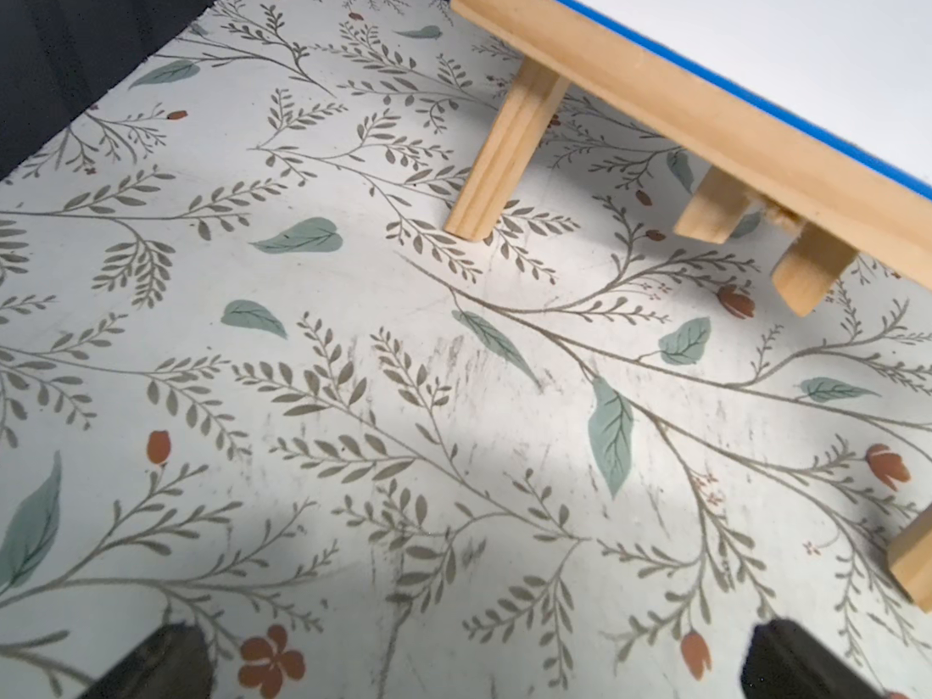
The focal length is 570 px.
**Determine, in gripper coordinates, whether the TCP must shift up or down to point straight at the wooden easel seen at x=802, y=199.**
Up

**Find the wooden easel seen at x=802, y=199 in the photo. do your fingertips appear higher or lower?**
Lower

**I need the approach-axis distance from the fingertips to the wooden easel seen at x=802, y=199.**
~7.9 cm

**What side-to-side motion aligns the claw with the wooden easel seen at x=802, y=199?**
Right by 8.4 cm

